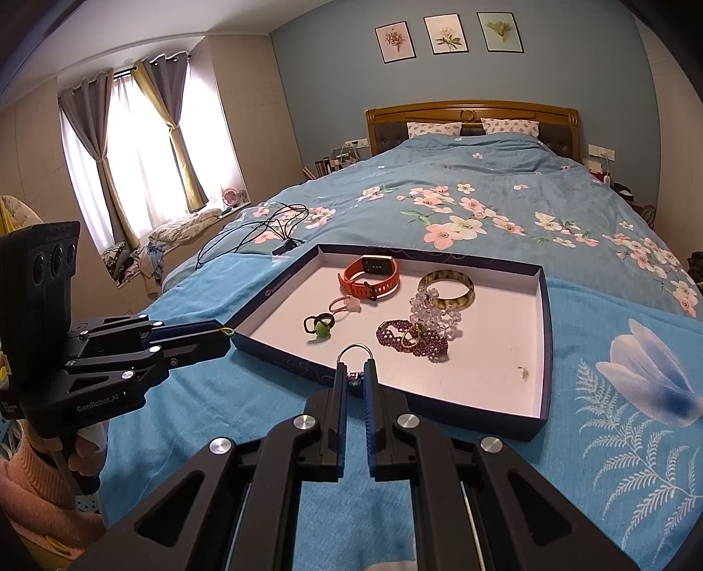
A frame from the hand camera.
Q: the orange watch at (367,264), width
[millimetres] Return JSON.
A: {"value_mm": 72}
Q: Work out which of the orange watch at (367,264) and the wooden headboard at (555,139) is closer to the camera. Return JSON.
A: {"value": "orange watch"}
